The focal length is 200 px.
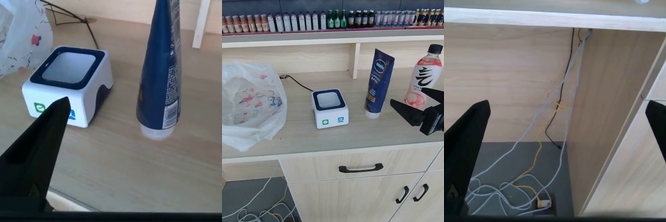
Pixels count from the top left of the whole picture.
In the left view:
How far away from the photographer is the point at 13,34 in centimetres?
37.9

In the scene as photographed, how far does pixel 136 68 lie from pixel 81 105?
0.185 m

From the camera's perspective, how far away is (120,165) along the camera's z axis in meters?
0.258

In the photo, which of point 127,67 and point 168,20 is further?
point 127,67

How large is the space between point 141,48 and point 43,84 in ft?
0.857

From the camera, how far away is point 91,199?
0.232 metres

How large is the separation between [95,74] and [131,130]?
0.094 m

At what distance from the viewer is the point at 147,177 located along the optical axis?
0.241 meters

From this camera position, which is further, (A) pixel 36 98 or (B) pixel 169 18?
(A) pixel 36 98

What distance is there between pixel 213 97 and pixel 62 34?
426 millimetres

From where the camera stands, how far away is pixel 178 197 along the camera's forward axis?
218 millimetres

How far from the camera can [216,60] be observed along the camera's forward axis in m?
0.402

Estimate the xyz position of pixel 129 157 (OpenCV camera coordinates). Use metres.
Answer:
(0.025, 0.061, 0.264)

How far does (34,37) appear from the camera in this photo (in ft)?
1.424

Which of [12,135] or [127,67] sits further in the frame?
[127,67]

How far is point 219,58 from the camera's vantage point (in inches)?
16.00

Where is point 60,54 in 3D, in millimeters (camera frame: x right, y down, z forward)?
(-78, -89, 330)
